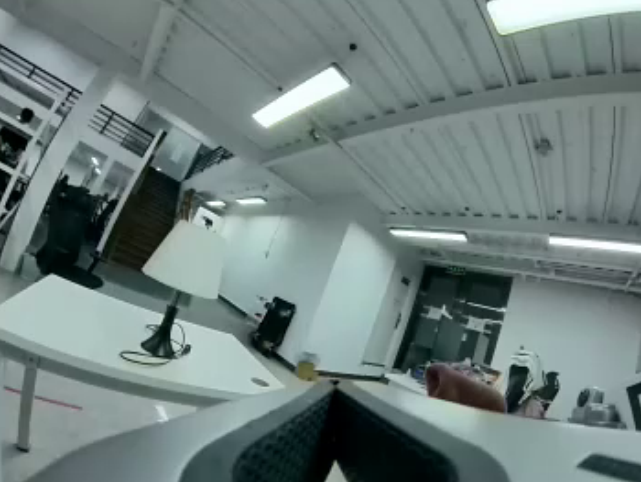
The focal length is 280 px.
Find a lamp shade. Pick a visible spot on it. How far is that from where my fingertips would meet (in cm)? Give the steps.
Where the fingertips would meet: at (347, 377), depth ≈ 11.0 cm
Lamp shade: at (187, 261), depth ≈ 65.3 cm
Forward = object depth - fingertip depth = 65.3 - 11.0 = 54.3 cm
Right of the fingertips ≈ -36.4 cm
Down from the fingertips ≈ -2.6 cm
Total distance = sqrt(forward^2 + right^2 + down^2) = sqrt(54.3^2 + (-36.4)^2 + (-2.6)^2) = 65.4 cm
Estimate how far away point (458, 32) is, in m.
1.41
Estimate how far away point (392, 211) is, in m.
4.44
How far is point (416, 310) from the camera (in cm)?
518.5
